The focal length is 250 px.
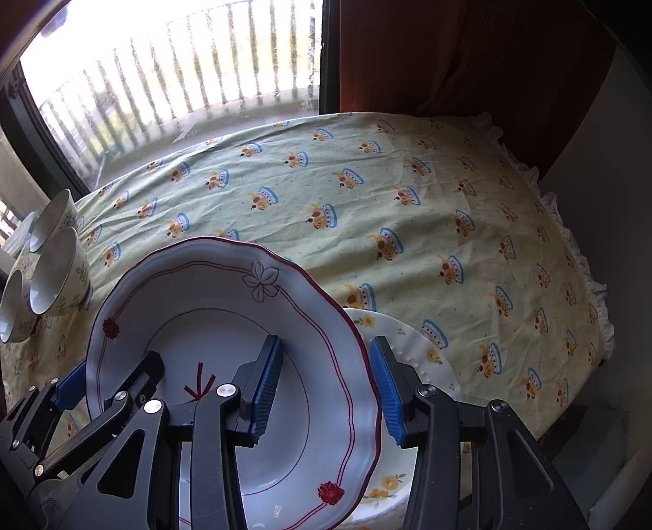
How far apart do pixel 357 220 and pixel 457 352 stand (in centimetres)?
18.4

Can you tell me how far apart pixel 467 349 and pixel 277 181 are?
30.7cm

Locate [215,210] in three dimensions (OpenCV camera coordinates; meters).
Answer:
(-0.136, -0.086, 0.287)

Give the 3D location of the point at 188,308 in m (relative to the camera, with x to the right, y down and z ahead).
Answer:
(-0.077, 0.017, 0.127)

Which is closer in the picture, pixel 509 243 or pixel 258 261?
pixel 258 261

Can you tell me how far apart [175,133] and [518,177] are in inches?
30.69

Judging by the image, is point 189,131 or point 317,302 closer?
point 317,302

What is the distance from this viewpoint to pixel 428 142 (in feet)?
1.215

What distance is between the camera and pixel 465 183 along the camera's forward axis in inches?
12.90

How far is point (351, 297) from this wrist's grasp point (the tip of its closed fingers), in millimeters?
120

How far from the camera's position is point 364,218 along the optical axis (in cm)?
28.6

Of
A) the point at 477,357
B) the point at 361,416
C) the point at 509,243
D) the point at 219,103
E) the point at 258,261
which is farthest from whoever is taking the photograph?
the point at 219,103

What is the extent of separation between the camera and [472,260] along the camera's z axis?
0.881 ft

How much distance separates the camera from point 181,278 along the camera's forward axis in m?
0.122

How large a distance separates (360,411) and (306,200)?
0.849ft

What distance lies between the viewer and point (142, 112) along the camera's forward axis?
1.244 ft

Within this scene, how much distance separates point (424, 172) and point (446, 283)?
0.183 m

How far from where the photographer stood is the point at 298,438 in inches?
4.26

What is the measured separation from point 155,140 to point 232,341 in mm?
633

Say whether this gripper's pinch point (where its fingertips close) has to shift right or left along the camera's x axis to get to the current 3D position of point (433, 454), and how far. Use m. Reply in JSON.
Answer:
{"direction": "right", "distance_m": 0.027}

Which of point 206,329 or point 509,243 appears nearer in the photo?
point 206,329

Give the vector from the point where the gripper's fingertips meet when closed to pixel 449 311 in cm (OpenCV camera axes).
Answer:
(13.3, -0.2, 11.4)

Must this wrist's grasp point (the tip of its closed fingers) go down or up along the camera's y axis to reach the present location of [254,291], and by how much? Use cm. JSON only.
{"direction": "up", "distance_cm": 3.1}

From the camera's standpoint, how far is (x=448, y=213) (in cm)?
28.8

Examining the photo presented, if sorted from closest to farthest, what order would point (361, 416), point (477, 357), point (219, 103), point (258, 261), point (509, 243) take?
point (361, 416) < point (258, 261) < point (477, 357) < point (509, 243) < point (219, 103)

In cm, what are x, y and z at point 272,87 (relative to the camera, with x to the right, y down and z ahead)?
(-12.2, -45.5, 45.6)

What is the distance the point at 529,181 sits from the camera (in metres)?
0.351
